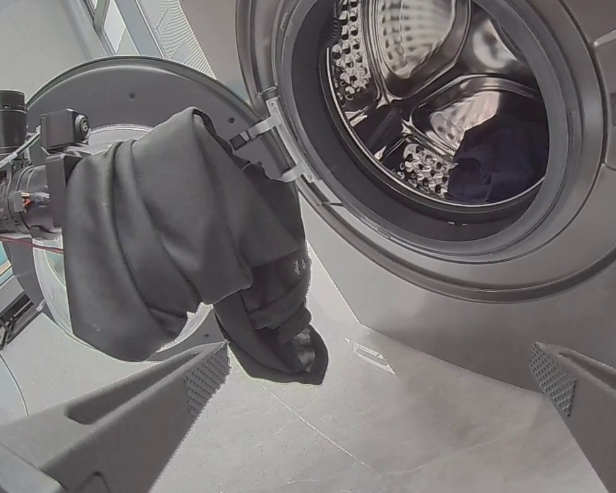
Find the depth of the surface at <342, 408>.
612 millimeters
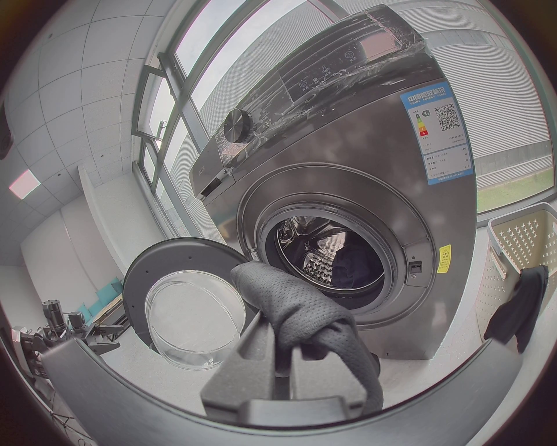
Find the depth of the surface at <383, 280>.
293 millimeters
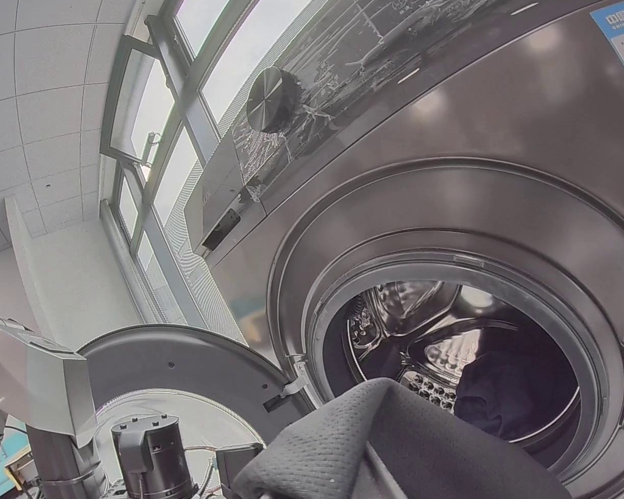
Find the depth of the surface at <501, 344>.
394 millimeters
